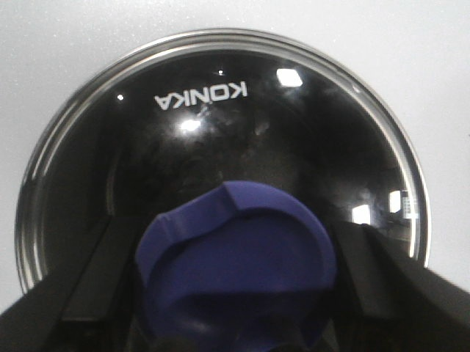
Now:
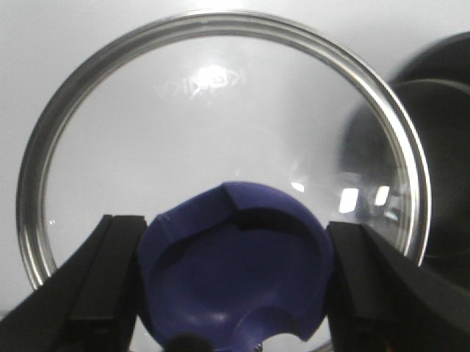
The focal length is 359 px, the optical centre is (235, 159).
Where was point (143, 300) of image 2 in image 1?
on the gripper
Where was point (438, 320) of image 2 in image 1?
on the gripper
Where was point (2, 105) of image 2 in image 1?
out of view
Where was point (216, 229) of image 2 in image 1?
on the gripper
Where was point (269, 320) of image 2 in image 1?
on the gripper
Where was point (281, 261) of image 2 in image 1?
moved
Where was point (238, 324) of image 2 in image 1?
moved
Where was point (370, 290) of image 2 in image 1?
on the gripper
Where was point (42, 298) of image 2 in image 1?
on the gripper
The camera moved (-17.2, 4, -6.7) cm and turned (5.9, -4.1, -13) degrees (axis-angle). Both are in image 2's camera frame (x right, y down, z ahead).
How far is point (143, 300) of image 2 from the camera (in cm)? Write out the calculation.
In image 1: it moves with the camera, so can't triangulate
Depth ≈ 9.0 cm
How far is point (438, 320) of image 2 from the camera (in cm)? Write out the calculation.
In image 1: it moves with the camera, so can't triangulate
Depth ≈ 6.8 cm
